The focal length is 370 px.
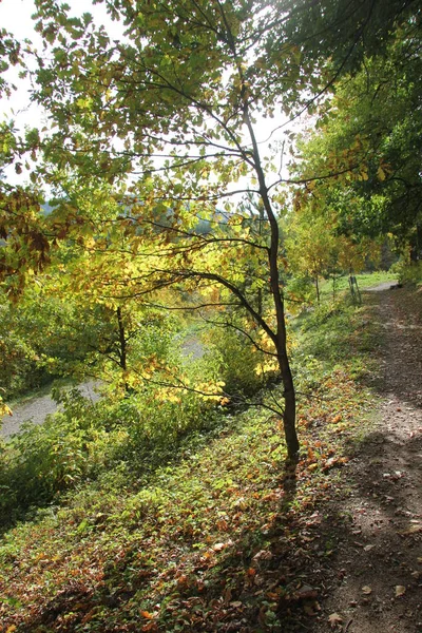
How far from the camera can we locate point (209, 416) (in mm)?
8914

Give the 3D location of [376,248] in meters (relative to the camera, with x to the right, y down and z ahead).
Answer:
(8.81, -3.63, 19.89)

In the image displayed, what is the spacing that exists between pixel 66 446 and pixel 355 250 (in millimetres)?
15510

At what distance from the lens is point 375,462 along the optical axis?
13.9 ft

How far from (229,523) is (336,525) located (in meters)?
1.26

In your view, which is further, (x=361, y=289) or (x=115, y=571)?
(x=361, y=289)

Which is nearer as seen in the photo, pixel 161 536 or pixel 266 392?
pixel 161 536

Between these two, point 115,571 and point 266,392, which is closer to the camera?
point 115,571

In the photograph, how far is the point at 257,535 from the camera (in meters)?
3.65

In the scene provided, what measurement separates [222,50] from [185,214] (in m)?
1.52

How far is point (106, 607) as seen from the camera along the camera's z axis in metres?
3.47

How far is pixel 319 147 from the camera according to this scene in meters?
11.7

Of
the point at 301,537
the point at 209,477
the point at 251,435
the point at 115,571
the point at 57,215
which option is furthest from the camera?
the point at 251,435

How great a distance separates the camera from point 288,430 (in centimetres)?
459

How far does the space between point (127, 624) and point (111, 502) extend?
3.14 m

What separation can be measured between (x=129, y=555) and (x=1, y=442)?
743cm

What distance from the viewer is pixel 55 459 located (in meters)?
7.91

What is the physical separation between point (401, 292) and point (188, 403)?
16773 mm

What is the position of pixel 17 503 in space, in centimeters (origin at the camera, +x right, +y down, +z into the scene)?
(-394, 381, 759)

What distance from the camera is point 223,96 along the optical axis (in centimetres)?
363

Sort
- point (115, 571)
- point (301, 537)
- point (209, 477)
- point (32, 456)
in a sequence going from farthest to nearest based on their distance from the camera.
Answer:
point (32, 456)
point (209, 477)
point (115, 571)
point (301, 537)

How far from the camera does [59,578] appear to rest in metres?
4.26

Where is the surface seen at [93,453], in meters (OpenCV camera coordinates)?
(-2.69, 3.12, 8.52)
